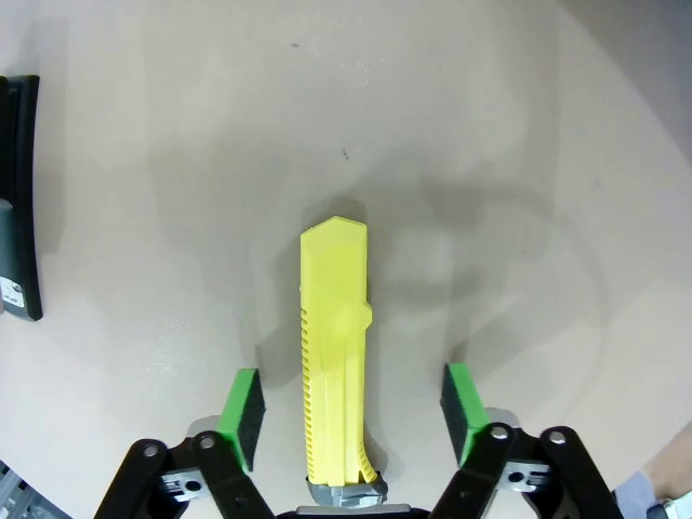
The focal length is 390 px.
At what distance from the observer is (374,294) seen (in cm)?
14.1

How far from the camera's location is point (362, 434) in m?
0.164

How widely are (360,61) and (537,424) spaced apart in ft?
0.561

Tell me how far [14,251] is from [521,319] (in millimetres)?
223

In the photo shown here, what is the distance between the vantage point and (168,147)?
127mm

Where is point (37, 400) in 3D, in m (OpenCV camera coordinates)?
(-0.193, 0.084, 0.179)

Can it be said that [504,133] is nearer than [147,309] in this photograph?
Yes

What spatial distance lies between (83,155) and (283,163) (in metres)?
0.085

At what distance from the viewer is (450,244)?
133 millimetres

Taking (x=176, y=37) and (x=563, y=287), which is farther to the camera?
(x=563, y=287)

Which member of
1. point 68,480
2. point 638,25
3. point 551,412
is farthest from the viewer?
point 68,480

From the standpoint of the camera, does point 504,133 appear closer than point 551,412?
Yes

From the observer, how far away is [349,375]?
143 millimetres

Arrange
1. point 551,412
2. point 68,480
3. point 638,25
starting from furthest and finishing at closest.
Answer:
point 68,480 → point 551,412 → point 638,25

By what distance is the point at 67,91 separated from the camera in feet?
0.391

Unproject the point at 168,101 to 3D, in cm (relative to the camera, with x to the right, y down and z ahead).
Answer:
(-6.4, -5.9, 12.1)

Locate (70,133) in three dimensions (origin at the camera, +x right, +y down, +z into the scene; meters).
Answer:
(-0.113, -0.054, 0.125)

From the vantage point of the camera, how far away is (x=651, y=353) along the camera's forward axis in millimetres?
145

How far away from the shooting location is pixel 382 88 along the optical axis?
0.117 meters

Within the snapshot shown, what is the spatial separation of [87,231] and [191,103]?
0.236 feet

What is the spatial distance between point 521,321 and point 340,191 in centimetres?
8.6

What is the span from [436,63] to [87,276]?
6.42 inches

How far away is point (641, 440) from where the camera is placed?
165 mm
